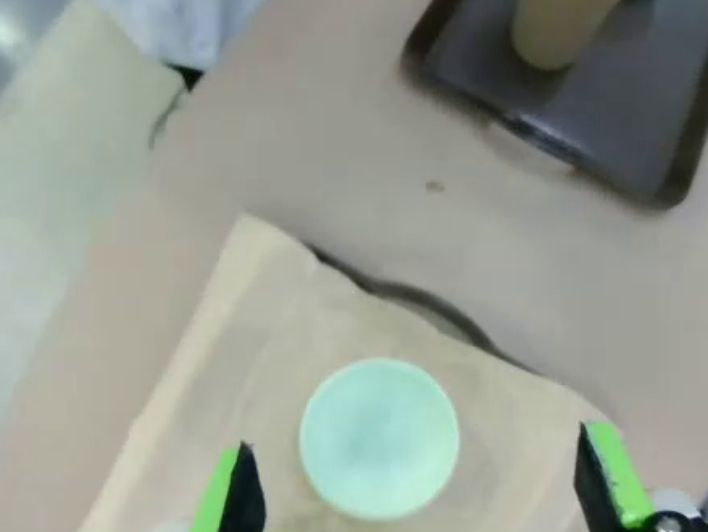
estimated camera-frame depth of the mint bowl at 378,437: 0.410 m
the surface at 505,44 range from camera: 0.514 m
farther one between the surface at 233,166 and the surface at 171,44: the surface at 171,44
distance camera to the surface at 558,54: 0.473 m
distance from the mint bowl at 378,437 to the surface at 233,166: 0.262 m
